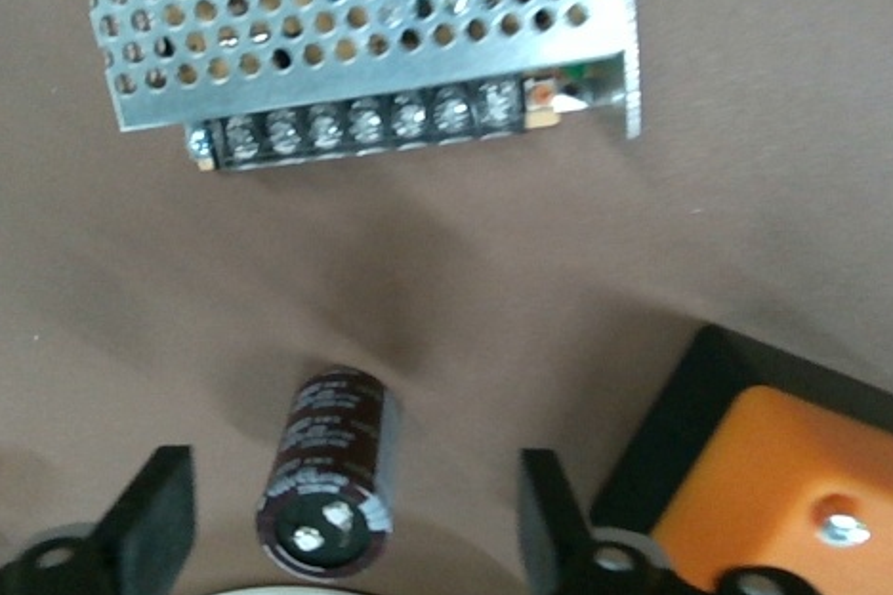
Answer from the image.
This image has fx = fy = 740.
Q1. I need the width of the capacitor. Give it in centimeters. A rough figure will do. Answer in JSON.
A1. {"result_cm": 3}

Q2. What size is the capacitor along its longest edge, in centimeters? A rough figure will do. Answer in JSON.
A2. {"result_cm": 5}

